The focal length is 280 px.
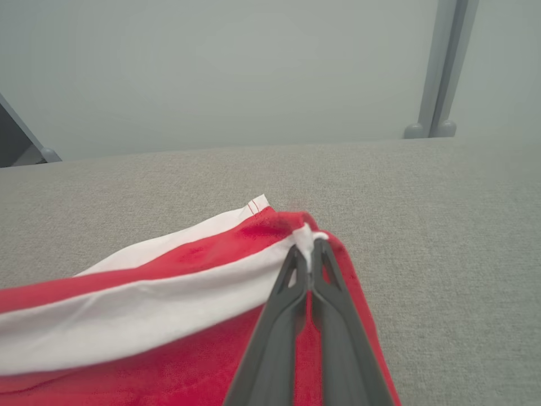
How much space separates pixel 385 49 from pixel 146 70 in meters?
0.470

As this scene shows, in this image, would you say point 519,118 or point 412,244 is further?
point 519,118

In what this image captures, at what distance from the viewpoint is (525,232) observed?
189 mm

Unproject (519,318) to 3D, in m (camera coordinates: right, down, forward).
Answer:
(0.151, 0.070, 0.143)

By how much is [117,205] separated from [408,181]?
0.290 meters

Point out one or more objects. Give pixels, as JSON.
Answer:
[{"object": "garment", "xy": [171, 315]}]

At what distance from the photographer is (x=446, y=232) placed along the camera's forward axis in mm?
201

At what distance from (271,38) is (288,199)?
401 millimetres

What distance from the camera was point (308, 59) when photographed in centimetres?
54.1

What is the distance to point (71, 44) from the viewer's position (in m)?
0.603

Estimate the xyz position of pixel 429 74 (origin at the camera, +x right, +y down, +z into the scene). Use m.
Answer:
(0.305, -0.248, 0.516)

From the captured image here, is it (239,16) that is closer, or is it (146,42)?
(239,16)

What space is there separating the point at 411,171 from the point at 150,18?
54.0 cm

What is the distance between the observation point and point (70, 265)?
9.52 inches

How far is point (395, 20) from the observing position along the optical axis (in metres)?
0.473

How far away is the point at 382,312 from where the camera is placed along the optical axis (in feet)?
0.532

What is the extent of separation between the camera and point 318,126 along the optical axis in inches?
24.73

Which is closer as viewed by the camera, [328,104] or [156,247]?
[156,247]
